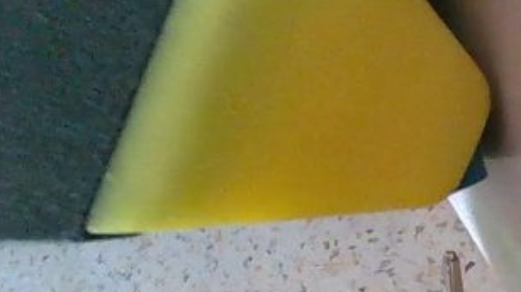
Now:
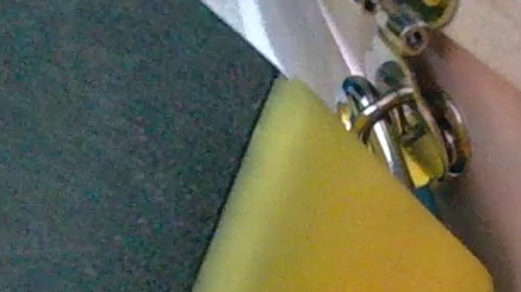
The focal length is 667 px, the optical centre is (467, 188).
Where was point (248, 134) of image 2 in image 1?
moved
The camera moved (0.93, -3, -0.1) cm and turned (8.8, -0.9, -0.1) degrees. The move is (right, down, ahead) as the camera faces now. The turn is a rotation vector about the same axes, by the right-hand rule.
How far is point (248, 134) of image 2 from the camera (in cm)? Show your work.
In image 1: it moved, so can't triangulate
Depth by eye ≈ 6.0 cm
